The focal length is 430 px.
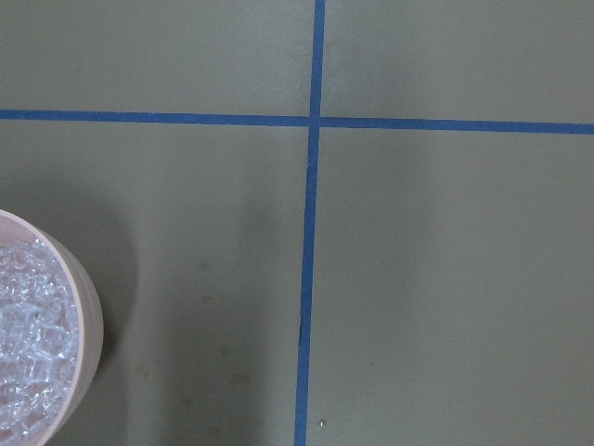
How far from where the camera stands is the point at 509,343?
37.5 cm

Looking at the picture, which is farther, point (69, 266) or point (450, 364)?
point (450, 364)

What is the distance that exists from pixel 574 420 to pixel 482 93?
301mm

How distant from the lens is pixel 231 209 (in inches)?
15.89

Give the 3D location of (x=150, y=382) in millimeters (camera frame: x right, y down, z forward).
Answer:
(-131, 143, 383)

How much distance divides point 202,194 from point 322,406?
0.721ft

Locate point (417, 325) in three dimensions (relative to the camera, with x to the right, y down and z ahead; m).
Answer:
(0.106, 0.092, 0.381)

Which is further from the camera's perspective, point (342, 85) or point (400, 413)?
point (342, 85)

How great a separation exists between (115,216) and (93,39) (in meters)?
0.19

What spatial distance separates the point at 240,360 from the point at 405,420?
151mm

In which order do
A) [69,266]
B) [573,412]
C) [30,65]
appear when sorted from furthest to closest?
1. [30,65]
2. [573,412]
3. [69,266]

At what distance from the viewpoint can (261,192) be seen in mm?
405

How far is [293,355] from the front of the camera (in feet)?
1.25

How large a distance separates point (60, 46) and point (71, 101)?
0.06 m

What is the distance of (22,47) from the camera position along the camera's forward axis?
0.44 metres

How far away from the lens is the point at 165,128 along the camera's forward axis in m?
0.42

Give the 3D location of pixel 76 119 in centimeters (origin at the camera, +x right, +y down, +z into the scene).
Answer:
(-21.8, -10.1, 42.2)

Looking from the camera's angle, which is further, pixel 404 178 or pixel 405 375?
pixel 404 178

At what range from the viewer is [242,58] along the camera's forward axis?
426mm

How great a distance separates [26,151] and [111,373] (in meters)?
0.23

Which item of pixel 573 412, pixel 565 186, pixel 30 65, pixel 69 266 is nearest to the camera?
pixel 69 266

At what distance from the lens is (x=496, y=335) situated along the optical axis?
0.38m

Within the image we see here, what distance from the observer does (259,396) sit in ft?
1.24
